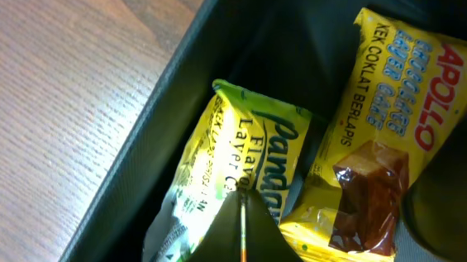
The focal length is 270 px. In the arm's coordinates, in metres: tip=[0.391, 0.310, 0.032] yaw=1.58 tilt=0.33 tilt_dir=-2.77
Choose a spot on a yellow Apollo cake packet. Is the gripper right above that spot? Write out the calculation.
Yellow Apollo cake packet: pixel (422, 72)
Where the gripper would land: (249, 172)
Offset right in the picture ≈ 0.064 m
Offset up in the picture ≈ 0.048 m
Picture right, in the arm's axes = (cos(yaw), sin(yaw)) = (cos(1.58), sin(1.58)) = (-0.009, 1.000)
Picture up, in the arm's axes = (-sin(yaw), cos(yaw)) = (-1.000, -0.009)
Move = offset right * picture right + offset up * picture up = 0.064 * (-0.009, 1.000) + 0.048 * (-1.000, -0.009) = (-0.049, 0.064) m
Target = tip + move = (0.391, 0.310) + (-0.049, 0.064) = (0.342, 0.374) m
Length of the move = sqrt((-0.049)^2 + 0.064^2) = 0.081 m
Lined up (within 0.02 m)? 0.081 >= 0.02, so no
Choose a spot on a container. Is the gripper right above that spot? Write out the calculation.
Container: pixel (270, 40)
Where the gripper would land: (249, 172)
Offset right in the picture ≈ 0.010 m
Offset up in the picture ≈ 0.064 m
Picture right, in the arm's axes = (cos(yaw), sin(yaw)) = (cos(1.58), sin(1.58)) = (-0.009, 1.000)
Picture up, in the arm's axes = (-sin(yaw), cos(yaw)) = (-1.000, -0.009)
Move = offset right * picture right + offset up * picture up = 0.010 * (-0.009, 1.000) + 0.064 * (-1.000, -0.009) = (-0.064, 0.009) m
Target = tip + move = (0.391, 0.310) + (-0.064, 0.009) = (0.327, 0.319) m
Length of the move = sqrt((-0.064)^2 + 0.009^2) = 0.065 m
Lined up (within 0.02 m)? 0.065 >= 0.02, so no
